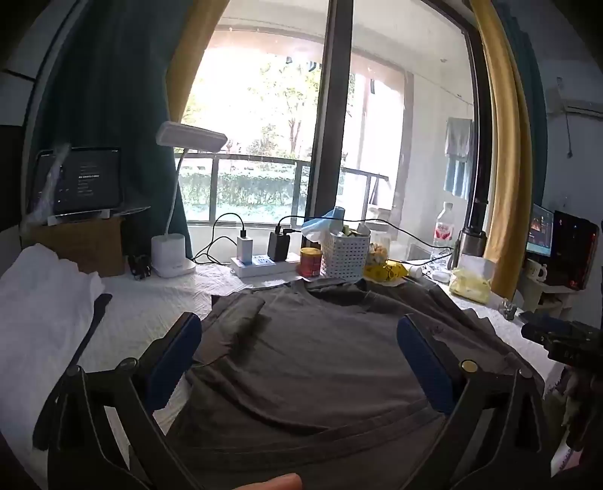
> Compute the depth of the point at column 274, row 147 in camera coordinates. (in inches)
~73 inches
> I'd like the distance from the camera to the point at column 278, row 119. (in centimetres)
~176 centimetres
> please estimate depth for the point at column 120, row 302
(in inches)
~13 inches
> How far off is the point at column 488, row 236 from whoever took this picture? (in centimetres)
~66 centimetres
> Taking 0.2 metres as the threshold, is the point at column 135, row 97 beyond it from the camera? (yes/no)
yes
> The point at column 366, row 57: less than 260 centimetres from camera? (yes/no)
yes
